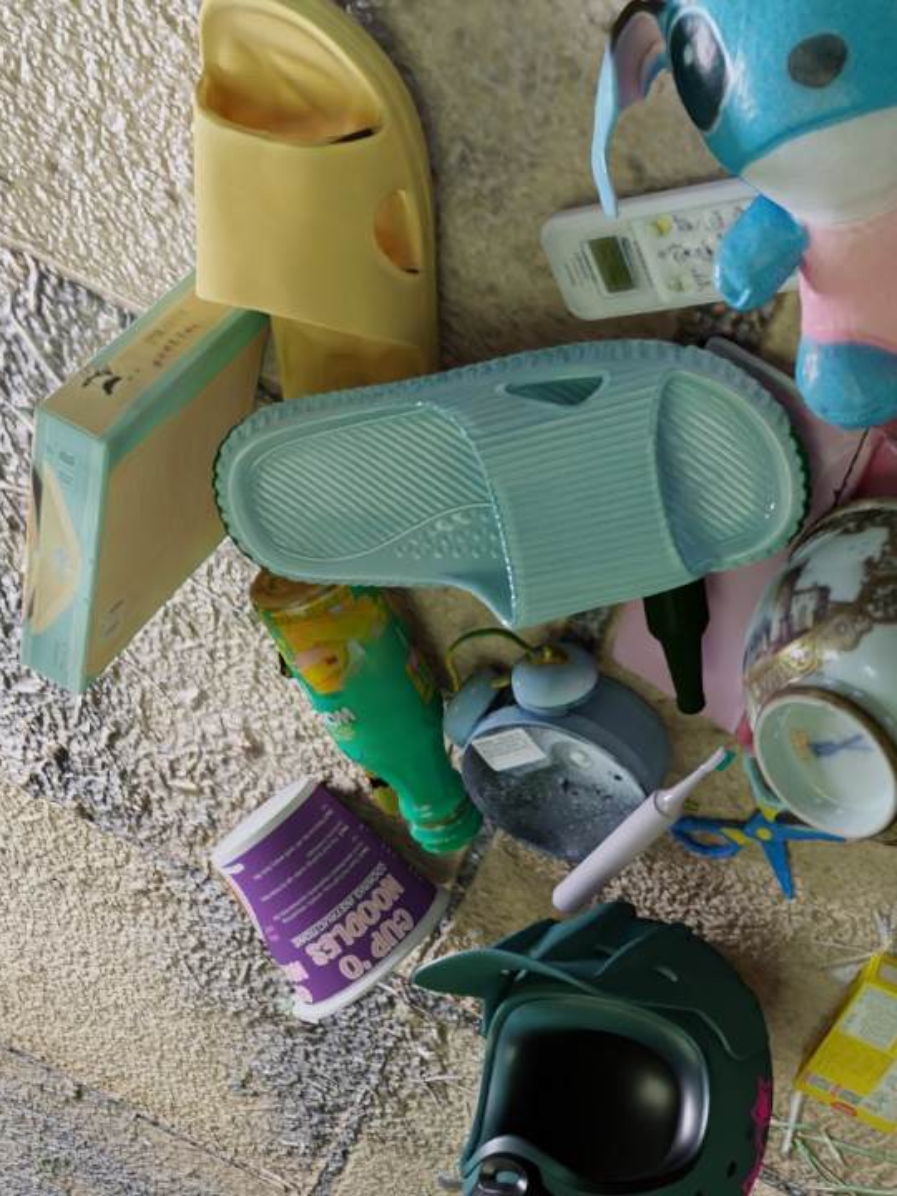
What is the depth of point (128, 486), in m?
0.744
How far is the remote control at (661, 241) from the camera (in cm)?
64.0
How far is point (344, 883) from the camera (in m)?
0.950
